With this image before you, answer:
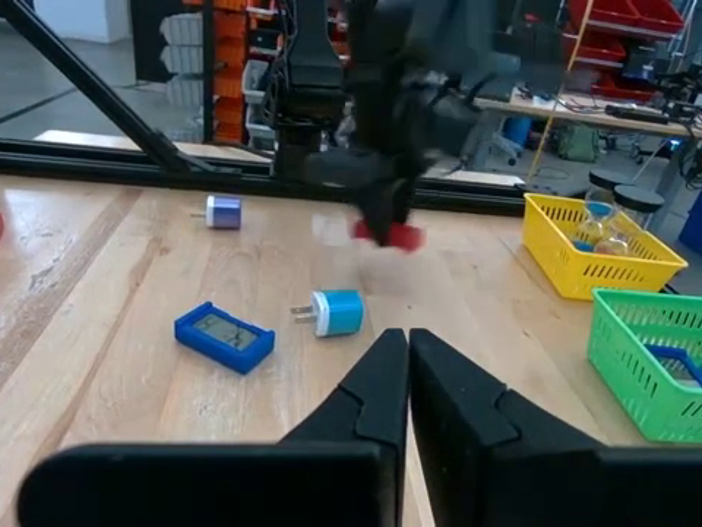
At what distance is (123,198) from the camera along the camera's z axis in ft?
1.725

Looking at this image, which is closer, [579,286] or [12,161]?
[579,286]

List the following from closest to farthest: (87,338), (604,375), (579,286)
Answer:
(87,338) < (604,375) < (579,286)

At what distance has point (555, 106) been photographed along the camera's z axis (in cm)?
207.8

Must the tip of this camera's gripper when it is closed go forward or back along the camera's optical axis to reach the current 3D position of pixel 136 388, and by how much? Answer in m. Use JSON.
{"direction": "forward", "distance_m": 0.184}

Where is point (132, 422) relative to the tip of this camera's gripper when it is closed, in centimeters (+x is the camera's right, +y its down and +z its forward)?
(-13.7, 7.1, 16.1)

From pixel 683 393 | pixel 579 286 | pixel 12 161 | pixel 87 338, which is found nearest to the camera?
pixel 683 393

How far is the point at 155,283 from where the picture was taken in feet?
1.292

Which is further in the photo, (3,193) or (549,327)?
(3,193)

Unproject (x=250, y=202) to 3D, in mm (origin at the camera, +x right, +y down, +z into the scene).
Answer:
(-118, -72, 563)

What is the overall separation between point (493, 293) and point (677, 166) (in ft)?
9.393

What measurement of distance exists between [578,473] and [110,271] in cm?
42.4

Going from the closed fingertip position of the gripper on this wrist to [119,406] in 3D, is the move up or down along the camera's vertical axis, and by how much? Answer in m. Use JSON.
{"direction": "down", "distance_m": 0.065}

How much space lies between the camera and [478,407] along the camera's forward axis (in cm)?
6.8

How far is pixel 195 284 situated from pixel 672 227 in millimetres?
3425

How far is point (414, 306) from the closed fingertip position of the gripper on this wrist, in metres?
0.309

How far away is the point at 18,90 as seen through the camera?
3588 millimetres

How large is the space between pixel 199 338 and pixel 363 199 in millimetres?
187

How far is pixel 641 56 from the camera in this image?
395.1 centimetres

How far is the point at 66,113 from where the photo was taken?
341.4 centimetres

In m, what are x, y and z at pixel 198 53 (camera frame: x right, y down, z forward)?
(-0.755, -1.037, 2.355)

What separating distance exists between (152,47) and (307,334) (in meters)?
3.996

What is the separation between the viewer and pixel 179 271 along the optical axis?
0.414m

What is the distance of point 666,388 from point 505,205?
37.8 cm

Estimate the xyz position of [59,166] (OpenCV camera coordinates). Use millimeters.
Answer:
(-331, -110, 541)

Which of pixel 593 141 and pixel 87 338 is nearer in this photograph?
pixel 87 338

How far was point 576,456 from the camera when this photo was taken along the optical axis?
0.038 m
